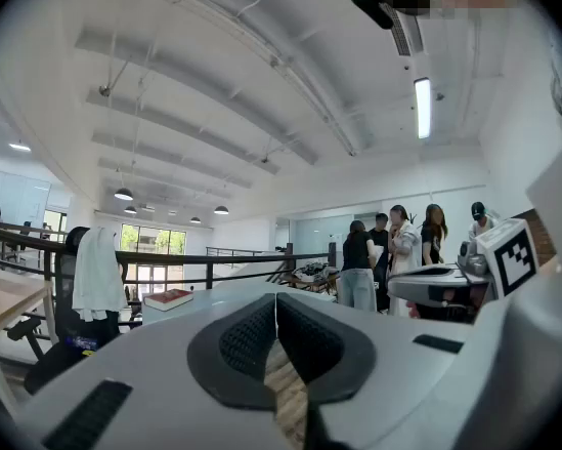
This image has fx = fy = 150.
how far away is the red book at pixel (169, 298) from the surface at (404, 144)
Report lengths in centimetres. 494.7 centimetres
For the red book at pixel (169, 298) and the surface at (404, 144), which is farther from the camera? The surface at (404, 144)
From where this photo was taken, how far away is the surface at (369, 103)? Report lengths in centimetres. 218.4 centimetres
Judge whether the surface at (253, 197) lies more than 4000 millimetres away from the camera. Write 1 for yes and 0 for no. 1
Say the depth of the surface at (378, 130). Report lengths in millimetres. 2803 millimetres
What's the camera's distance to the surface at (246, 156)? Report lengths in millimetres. 4323 millimetres
